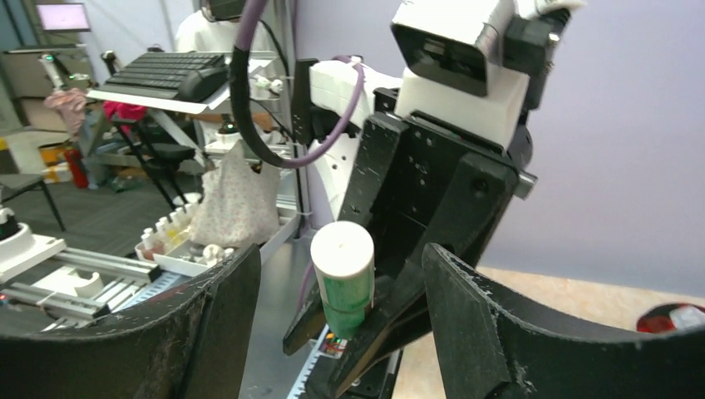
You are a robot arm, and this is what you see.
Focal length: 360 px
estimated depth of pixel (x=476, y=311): 0.09m
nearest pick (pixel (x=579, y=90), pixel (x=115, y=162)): Pixel (x=579, y=90)
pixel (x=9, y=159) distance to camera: 3.50m
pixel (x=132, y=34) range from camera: 3.01m
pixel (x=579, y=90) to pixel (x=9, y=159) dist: 4.75m
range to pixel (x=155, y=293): 0.68m
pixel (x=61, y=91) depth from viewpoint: 2.61m
